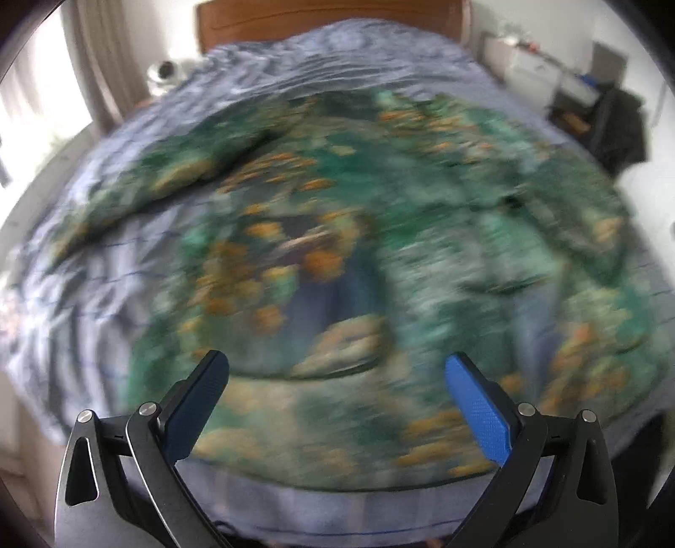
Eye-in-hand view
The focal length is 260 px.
farther object (point (341, 481) | point (549, 243)) = point (549, 243)
shallower of point (232, 302) and point (184, 423) = point (184, 423)
point (490, 111) vs point (298, 290) nearer camera = point (298, 290)
point (457, 338) depth (from camera) (cm) = 15
3D distance between point (232, 302) and point (490, 111) (cm) = 57
